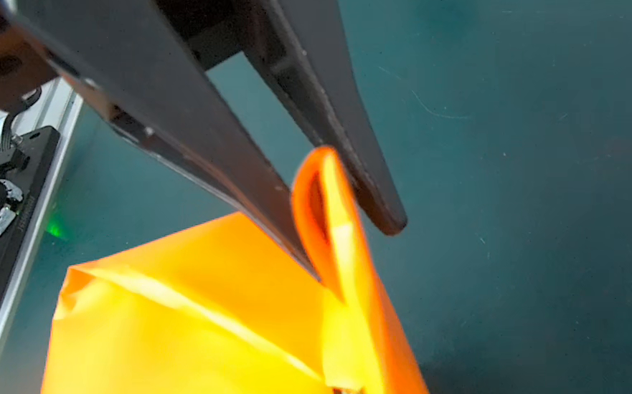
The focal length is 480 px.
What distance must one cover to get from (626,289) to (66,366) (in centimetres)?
22.9

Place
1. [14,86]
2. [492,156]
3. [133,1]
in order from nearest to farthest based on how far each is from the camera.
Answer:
1. [133,1]
2. [14,86]
3. [492,156]

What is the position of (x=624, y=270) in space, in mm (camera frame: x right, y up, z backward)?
(158, -35, -218)

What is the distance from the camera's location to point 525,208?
263mm

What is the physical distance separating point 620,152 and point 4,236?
454 millimetres

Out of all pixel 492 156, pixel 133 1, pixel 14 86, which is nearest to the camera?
pixel 133 1

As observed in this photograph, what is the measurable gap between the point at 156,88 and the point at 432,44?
32.5 centimetres

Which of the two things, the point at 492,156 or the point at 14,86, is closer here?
the point at 14,86

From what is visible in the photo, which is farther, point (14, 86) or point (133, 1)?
point (14, 86)

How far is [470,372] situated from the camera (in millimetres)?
226

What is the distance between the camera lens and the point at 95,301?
0.155m

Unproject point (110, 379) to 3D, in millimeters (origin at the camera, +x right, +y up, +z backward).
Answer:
(-50, -44, -139)

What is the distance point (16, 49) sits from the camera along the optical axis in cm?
11.9

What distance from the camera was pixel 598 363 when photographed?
0.659ft

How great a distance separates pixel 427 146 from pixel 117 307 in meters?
0.226

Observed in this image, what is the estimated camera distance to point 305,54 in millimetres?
104

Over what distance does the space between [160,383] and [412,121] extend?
25.4cm

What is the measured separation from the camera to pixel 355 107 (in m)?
0.105

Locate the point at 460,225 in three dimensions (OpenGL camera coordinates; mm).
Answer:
(88, -16, -276)

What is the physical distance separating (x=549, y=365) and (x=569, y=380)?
0.037 feet

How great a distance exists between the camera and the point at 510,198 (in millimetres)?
271

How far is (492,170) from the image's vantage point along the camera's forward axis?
28.8 centimetres
